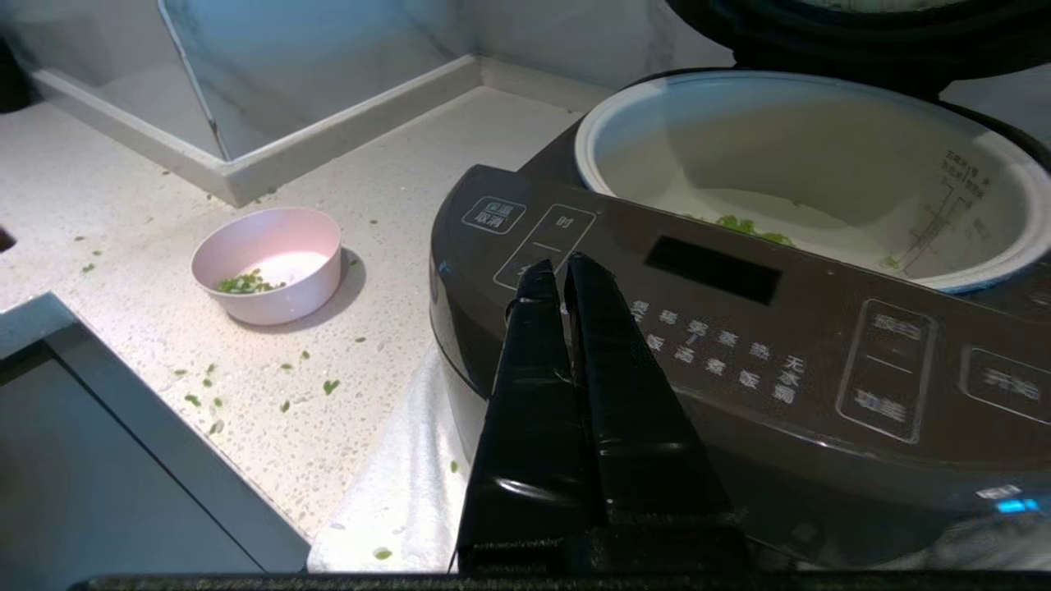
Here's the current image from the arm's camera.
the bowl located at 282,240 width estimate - 12 cm.
